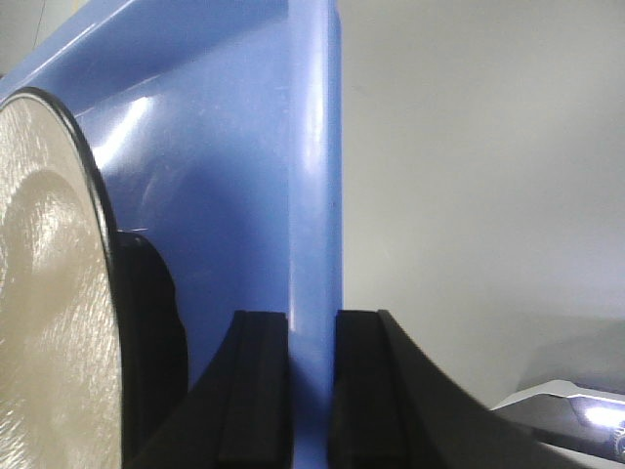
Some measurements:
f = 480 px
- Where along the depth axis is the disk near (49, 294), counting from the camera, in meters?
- 0.22m.
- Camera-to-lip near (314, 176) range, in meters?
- Its depth is about 0.14m.
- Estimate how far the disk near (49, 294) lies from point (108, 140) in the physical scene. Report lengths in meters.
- Roughly 0.08m.
